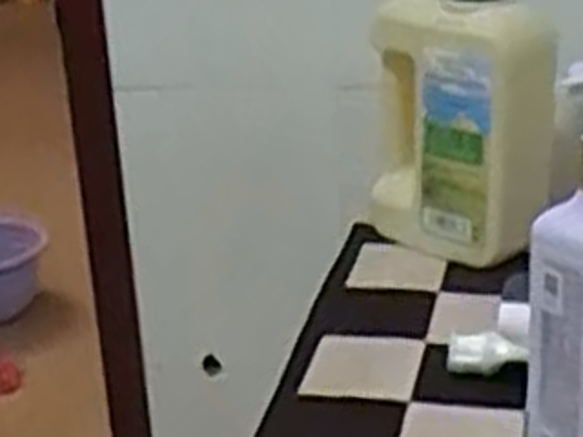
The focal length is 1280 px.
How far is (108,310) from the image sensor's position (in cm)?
141.3

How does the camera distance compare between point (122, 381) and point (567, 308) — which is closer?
point (567, 308)

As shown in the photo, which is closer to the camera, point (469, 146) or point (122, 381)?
point (469, 146)

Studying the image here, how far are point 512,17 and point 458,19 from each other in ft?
0.138

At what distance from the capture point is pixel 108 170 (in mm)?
1320

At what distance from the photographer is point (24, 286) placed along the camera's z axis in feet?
9.141

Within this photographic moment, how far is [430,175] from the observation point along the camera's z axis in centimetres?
108.7

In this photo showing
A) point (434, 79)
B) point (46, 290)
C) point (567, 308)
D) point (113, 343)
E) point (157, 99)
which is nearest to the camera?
point (567, 308)

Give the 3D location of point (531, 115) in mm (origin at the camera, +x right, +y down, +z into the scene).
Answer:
(189, -81, 1014)

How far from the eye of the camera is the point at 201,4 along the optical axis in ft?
4.052

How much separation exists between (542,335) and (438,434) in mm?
163

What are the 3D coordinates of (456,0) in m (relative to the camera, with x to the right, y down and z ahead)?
(0.129, -0.170, 1.009)

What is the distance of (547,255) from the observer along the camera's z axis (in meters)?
0.696

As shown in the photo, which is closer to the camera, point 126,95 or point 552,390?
point 552,390

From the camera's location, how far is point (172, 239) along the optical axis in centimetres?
135.1

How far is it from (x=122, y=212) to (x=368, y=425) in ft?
1.868

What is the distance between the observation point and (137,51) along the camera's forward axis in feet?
4.121

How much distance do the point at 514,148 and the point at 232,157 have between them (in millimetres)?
380

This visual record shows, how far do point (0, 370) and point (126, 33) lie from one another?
66.25 inches

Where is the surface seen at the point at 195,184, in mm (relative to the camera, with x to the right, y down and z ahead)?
(-100, -35, 1331)

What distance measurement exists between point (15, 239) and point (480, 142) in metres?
1.895

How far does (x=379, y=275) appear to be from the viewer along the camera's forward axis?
3.492 feet

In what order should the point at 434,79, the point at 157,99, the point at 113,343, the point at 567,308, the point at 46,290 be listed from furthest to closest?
the point at 46,290 > the point at 113,343 > the point at 157,99 > the point at 434,79 > the point at 567,308
